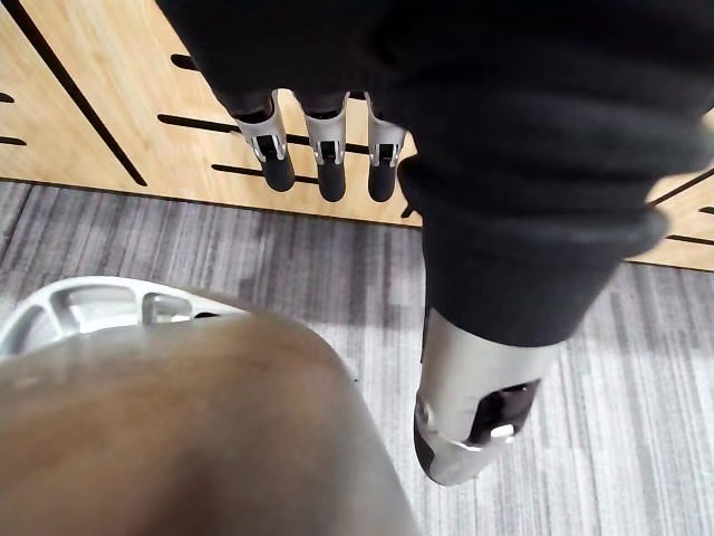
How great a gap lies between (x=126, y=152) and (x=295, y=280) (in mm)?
306

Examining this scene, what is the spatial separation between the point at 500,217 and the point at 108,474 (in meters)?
0.13

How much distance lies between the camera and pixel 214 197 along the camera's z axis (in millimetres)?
580

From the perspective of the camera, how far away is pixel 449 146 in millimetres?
61

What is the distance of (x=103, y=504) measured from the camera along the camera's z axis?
9.5 cm

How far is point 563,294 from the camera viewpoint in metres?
0.07

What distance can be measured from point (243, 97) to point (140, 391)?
0.12 meters

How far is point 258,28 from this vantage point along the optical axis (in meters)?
0.07

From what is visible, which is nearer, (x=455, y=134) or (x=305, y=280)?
(x=455, y=134)

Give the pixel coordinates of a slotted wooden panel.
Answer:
[102,91]

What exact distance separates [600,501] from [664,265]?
1.696 ft

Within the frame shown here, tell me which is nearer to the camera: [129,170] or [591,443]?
[129,170]

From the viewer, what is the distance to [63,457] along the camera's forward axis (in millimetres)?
105

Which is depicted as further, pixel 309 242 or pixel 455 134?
pixel 309 242

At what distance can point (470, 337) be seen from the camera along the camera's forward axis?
0.08 metres

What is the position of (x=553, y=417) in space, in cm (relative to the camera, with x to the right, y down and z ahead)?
(33.9, 25.1, 61.3)

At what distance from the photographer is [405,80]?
62mm

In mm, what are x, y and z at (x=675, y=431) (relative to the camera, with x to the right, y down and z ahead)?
(592, 293, 643)
